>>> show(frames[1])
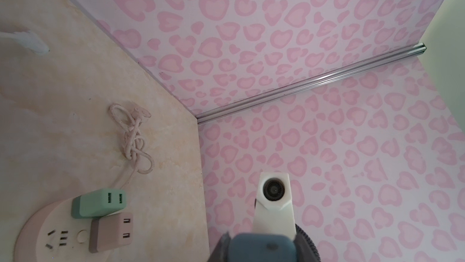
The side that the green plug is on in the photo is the left.
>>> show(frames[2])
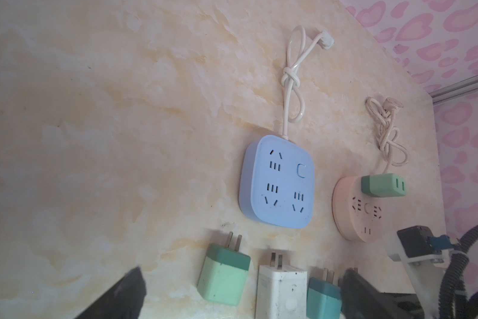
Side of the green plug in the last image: right.
